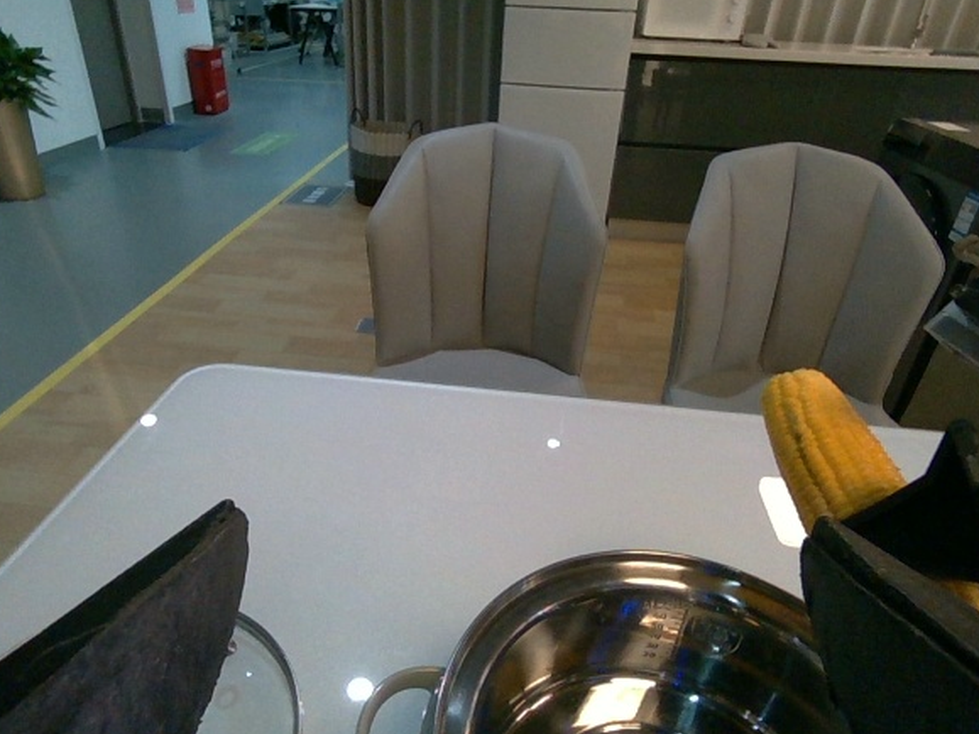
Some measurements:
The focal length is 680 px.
the lid near (261,717) depth from viewpoint: 44.9 centimetres
nearer of the pot near (631,582) and the corn near (824,454): the corn
direct distance the pot near (631,582)–the corn near (824,454): 14.2 centimetres
the corn near (824,454) real width: 3.8 centimetres
